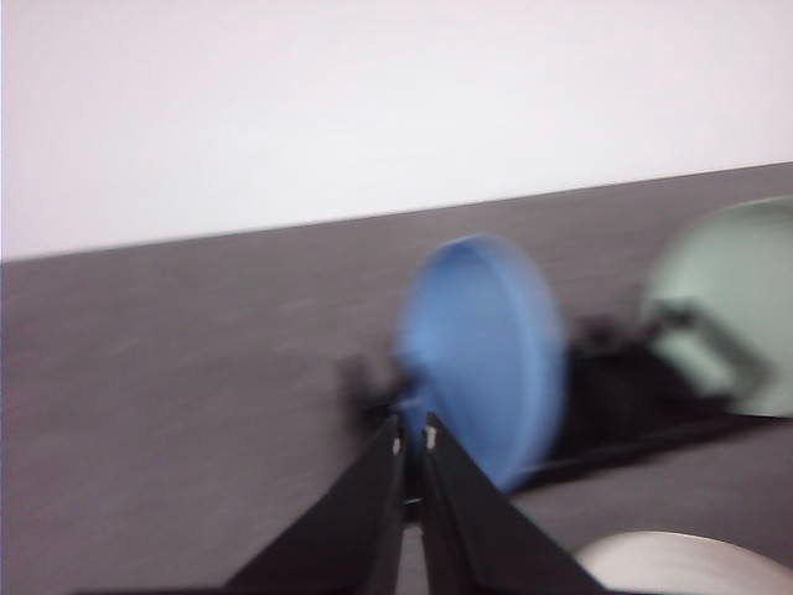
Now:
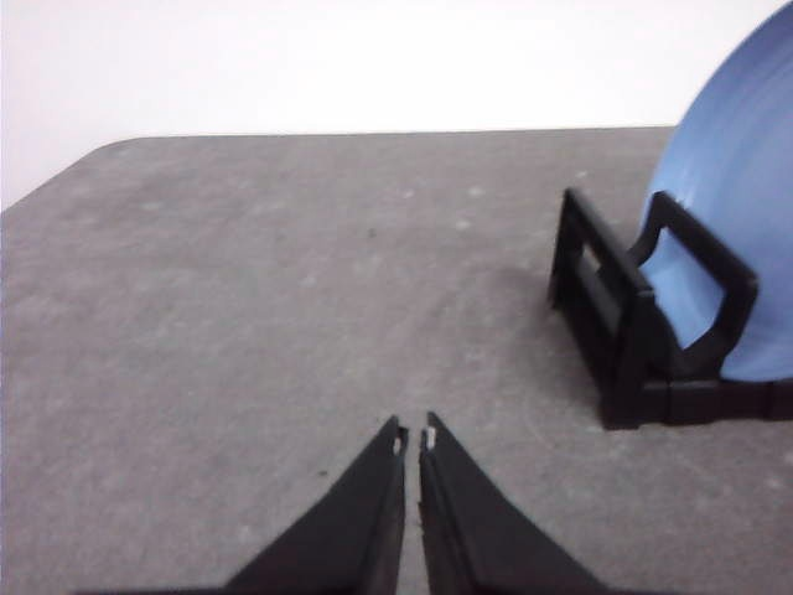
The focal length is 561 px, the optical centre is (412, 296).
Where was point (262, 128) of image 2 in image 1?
[85, 244]
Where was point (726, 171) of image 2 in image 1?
[437, 332]
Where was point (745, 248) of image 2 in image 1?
[449, 390]
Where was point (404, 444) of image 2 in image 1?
on the gripper
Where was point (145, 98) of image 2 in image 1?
out of view
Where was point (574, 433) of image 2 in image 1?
hidden
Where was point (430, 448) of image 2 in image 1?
on the gripper
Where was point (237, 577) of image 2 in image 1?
on the gripper
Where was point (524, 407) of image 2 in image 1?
hidden
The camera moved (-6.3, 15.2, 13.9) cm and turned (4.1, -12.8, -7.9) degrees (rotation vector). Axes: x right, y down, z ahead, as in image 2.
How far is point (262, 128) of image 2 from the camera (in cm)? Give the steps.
In image 1: (85, 244)
Lens distortion: small
With the camera's turn undone = (85, 244) rotated by (-4.1, 12.8, 7.9) degrees = (243, 255)
Disparity in y = 255 − 128 = 127 px
Pixels from centre = 255 − 296 = -41 px
Depth = (focal length × move down − pixels from centre × move ahead) ÷ disparity = (561 × 15.2 − (-41) × 13.9) ÷ 127 = (8527.2 − (-569.9)) ÷ 127 = 9097.1 ÷ 127 = 71.6 cm
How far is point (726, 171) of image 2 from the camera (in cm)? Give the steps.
In image 1: (437, 332)
Lens distortion: small
With the camera's turn undone = (437, 332) rotated by (-4.1, 12.8, 7.9) degrees = (558, 387)
Disparity in y = 387 − 171 = 216 px
Pixels from centre = 387 − 296 = 91 px
Depth = (focal length × move down − pixels from centre × move ahead) ÷ disparity = (561 × 15.2 − 91 × 13.9) ÷ 216 = (8527.2 − 1264.9) ÷ 216 = 7262.3 ÷ 216 = 33.6 cm
